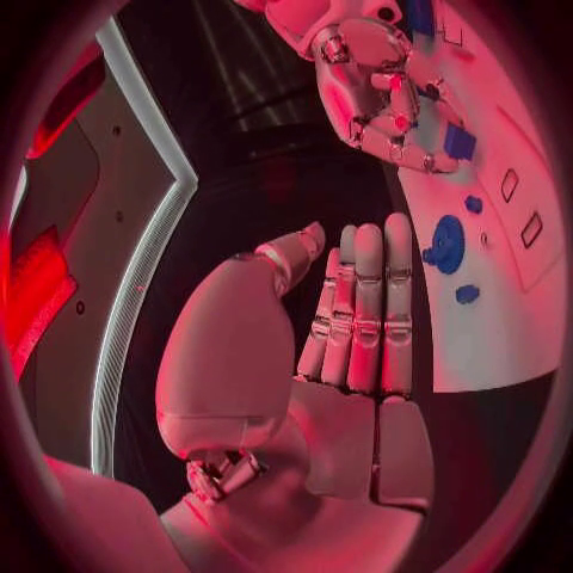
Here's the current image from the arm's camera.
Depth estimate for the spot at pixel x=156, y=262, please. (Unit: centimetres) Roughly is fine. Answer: 105 cm.
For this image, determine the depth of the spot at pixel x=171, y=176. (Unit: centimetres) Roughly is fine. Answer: 119 cm.
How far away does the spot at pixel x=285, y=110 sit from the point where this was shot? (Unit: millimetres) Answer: 971 mm.
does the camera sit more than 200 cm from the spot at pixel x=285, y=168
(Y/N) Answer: N.
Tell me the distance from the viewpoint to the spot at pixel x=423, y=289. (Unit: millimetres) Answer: 227 mm.
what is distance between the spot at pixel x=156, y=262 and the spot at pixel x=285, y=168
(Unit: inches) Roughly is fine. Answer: 47 in.
